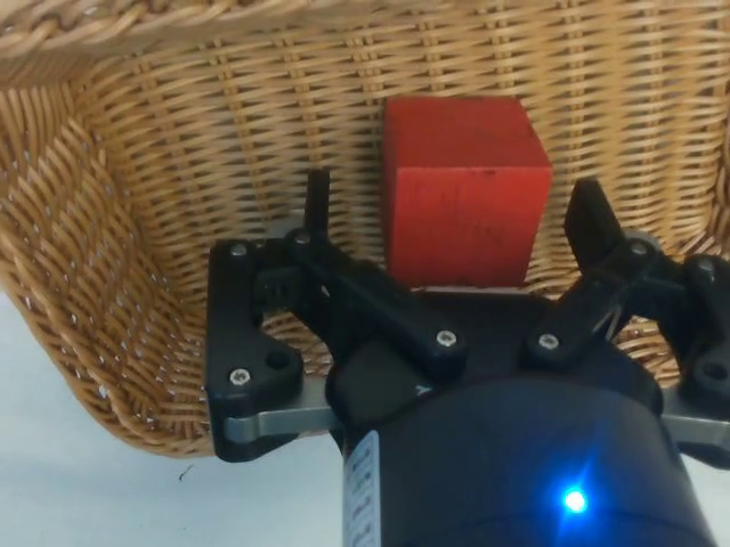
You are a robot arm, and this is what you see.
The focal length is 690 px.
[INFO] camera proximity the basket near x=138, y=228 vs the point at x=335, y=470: The basket near x=138, y=228
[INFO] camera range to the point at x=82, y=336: 26 cm
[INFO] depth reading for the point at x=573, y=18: 24 cm
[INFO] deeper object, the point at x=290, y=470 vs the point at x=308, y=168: The point at x=290, y=470
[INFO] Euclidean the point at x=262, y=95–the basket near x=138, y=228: 8 cm
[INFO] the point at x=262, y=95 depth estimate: 25 cm
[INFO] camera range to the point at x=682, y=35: 25 cm
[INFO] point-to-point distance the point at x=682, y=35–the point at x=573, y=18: 4 cm
